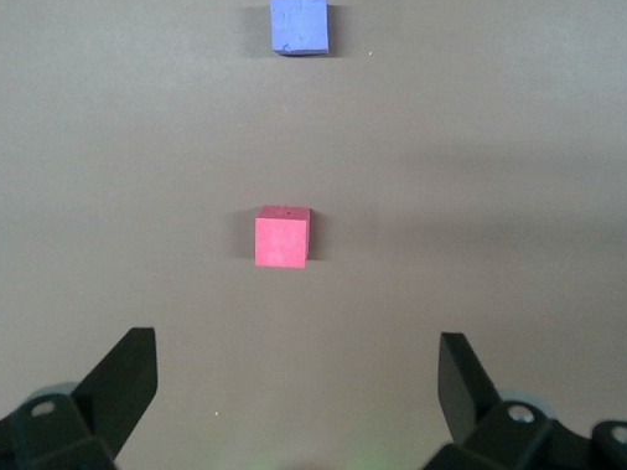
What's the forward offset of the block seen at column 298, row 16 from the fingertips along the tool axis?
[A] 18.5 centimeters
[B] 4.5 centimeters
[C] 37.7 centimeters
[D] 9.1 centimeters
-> C
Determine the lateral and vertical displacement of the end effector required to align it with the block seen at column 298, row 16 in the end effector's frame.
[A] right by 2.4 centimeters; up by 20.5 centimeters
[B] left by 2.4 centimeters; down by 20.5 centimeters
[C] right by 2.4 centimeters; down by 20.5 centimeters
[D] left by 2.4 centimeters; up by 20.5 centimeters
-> D
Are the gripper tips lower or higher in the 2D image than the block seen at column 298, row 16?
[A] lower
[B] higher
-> A
